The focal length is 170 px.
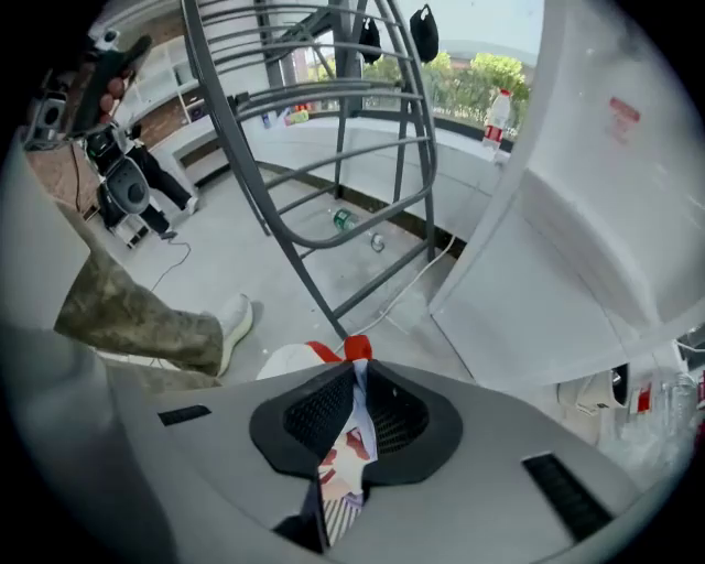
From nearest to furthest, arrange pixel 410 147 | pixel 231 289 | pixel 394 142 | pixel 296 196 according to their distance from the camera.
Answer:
pixel 394 142
pixel 410 147
pixel 231 289
pixel 296 196

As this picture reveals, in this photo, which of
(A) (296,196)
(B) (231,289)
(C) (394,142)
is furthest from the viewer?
(A) (296,196)

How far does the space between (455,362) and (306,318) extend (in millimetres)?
484

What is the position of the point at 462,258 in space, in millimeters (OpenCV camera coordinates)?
(193, -43, 293)

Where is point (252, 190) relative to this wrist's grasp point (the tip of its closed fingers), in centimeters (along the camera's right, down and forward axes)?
(-15.7, -18.9, 9.6)

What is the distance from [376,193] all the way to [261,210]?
0.60m

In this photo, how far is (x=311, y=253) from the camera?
26.62 inches

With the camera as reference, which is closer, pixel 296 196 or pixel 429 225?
pixel 429 225

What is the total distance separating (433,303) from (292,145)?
4.101 feet

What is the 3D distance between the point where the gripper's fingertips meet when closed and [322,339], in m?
0.42

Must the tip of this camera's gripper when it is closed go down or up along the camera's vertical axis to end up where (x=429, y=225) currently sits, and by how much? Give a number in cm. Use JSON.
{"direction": "up", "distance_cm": 24.0}

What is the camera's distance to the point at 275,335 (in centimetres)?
49.7

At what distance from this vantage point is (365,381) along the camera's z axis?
0.335 feet

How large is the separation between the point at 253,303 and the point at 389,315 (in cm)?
50.1

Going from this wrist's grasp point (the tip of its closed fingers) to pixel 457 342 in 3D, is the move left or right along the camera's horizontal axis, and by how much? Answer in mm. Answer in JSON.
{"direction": "right", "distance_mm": 264}

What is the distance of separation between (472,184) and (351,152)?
0.38m

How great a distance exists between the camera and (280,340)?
48.6cm

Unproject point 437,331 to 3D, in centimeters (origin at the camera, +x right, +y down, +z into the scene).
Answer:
(23.3, 15.7, 47.8)

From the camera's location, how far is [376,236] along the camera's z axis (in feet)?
2.08

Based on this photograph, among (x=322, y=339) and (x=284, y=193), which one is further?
(x=284, y=193)

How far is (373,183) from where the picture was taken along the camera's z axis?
680 millimetres

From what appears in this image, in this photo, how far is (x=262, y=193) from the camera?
210 millimetres

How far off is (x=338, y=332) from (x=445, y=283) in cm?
31.3

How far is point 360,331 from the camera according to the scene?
49.5 cm

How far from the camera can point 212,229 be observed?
2.764 ft

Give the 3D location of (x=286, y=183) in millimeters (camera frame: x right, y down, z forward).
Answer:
(-582, -747, 1099)
